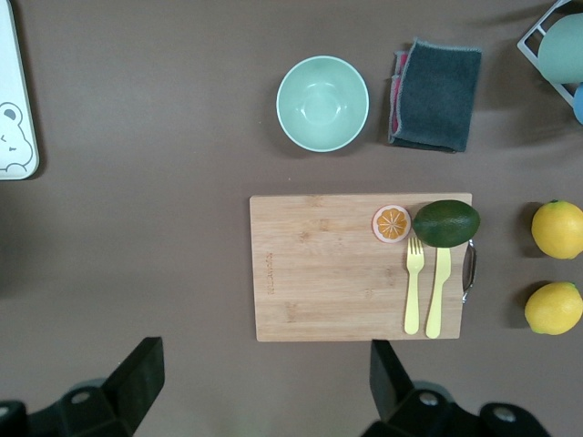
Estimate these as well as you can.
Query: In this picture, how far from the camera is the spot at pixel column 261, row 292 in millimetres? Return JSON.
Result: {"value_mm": 555}
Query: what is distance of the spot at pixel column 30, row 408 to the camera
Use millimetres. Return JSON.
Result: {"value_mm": 619}
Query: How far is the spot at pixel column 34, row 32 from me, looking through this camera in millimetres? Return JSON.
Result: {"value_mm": 495}
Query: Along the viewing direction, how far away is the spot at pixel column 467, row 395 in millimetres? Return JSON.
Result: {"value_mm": 598}
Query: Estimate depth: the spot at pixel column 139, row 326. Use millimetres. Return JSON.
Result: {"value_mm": 585}
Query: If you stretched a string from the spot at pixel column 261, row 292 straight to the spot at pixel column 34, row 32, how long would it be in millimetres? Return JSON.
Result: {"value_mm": 499}
